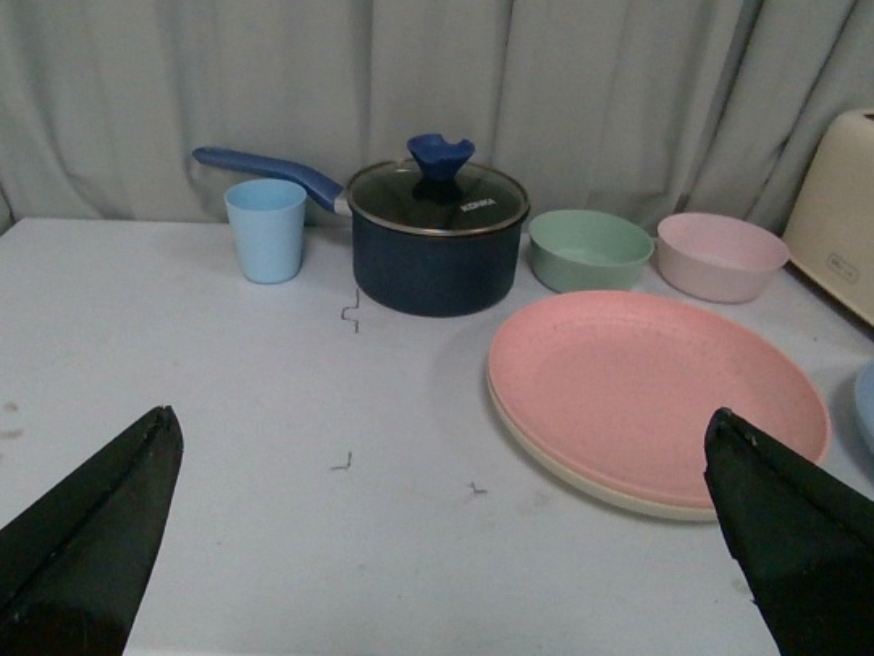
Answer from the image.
Question: Tell me whether the pink plate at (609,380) is left or right of the end effector.
Answer: Right for the pink plate.

Question: Approach-axis distance from fingertips to the pink plate, please. A rough figure will do.
Answer: Something like 31 cm.

